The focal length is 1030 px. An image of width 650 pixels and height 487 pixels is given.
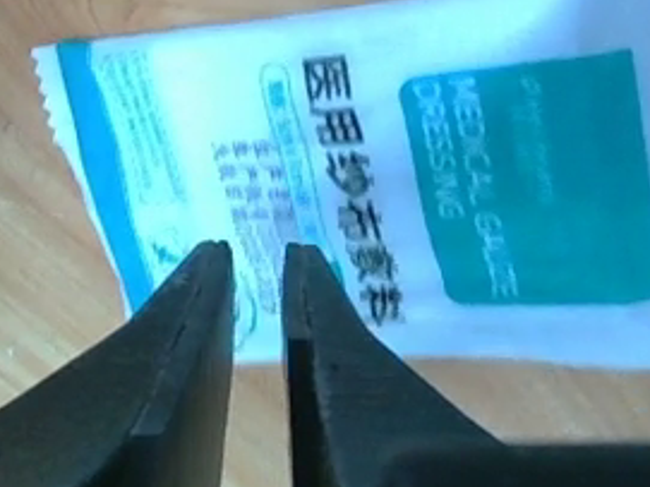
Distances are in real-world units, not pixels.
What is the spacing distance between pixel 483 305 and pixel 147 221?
0.192ft

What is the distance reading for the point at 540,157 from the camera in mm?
141

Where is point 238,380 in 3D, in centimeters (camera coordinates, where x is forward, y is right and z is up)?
(18.7, -1.5, -2.4)

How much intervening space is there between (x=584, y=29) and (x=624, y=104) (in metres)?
0.011

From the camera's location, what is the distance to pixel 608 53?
0.131 meters

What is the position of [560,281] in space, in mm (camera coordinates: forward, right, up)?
(149, 33, -5)

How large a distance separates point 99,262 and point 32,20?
0.046 metres

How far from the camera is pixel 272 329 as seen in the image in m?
0.175

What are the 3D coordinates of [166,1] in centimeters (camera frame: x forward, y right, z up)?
(15.6, -2.4, 3.8)

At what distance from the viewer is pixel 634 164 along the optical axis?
13.6cm

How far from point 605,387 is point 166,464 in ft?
0.290

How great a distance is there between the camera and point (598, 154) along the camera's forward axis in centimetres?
13.7

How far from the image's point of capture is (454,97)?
0.142 metres

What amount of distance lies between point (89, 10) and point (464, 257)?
0.071m

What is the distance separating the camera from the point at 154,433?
8.3 cm

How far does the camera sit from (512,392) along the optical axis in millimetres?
163

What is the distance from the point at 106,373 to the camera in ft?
0.317

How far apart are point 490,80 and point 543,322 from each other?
0.124ft
